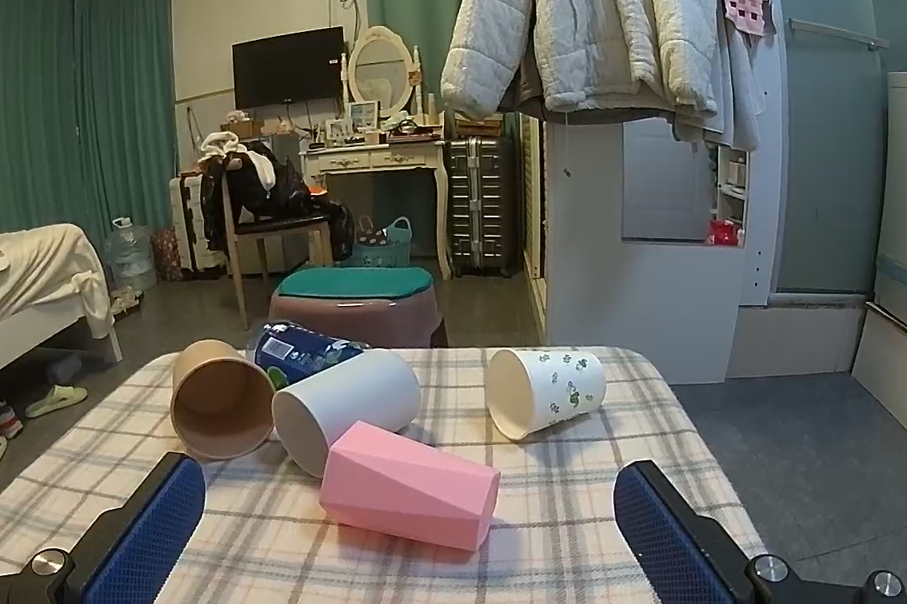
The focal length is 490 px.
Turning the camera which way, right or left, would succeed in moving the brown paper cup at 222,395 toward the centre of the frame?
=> left
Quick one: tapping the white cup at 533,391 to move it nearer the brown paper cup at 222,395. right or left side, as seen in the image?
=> right
